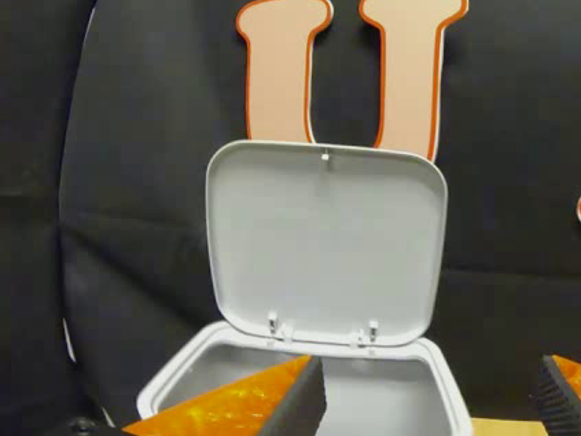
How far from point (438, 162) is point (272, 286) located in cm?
25.7

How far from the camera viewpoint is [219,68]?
65.1cm

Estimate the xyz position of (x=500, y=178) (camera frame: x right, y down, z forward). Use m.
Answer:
(0.243, -0.050, 0.467)

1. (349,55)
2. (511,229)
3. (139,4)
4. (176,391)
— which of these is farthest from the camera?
(139,4)

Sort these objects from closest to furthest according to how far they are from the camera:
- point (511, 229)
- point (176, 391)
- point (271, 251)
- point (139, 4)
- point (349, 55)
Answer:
point (176, 391) < point (271, 251) < point (511, 229) < point (349, 55) < point (139, 4)

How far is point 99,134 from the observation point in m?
0.692

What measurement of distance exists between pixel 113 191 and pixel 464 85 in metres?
0.577

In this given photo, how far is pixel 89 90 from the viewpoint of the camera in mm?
682

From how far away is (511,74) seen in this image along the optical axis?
16.95 inches

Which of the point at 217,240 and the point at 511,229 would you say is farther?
the point at 511,229

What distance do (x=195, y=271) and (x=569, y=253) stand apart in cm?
55.8

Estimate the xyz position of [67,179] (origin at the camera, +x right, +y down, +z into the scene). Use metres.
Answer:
(-0.400, -0.058, 0.707)

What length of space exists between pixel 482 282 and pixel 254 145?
0.347 metres

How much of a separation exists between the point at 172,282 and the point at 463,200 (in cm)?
49.9

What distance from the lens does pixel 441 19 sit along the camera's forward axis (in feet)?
1.445

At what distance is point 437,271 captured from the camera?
1.263 ft

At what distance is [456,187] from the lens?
496 mm

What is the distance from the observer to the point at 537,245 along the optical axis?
46.8 cm

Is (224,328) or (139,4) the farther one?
(139,4)

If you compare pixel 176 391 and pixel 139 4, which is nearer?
pixel 176 391

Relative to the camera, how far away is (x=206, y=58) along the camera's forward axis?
0.657 meters

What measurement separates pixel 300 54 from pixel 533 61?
1.019ft

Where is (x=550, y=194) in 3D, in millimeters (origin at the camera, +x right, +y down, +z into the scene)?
(297, -25, 443)
